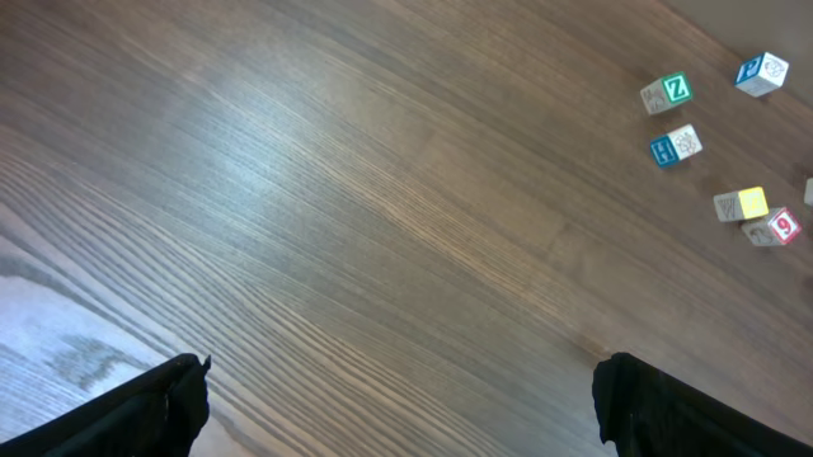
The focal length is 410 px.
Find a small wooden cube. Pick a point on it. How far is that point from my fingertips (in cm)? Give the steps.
Where the fingertips would meet: at (403, 376), depth ≈ 9.5 cm
Small wooden cube: at (771, 230), depth ≈ 42.6 cm
Forward = object depth - fingertip depth = 42.6 - 9.5 = 33.1 cm
Right of the fingertips ≈ 38.1 cm
Down from the fingertips ≈ -3.3 cm
Total distance = √(forward² + right² + down²) = √(33.1² + 38.1² + (-3.3)²) = 50.6 cm
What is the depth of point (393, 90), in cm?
41.7
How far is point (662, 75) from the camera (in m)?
0.464
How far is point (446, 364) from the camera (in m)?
0.394
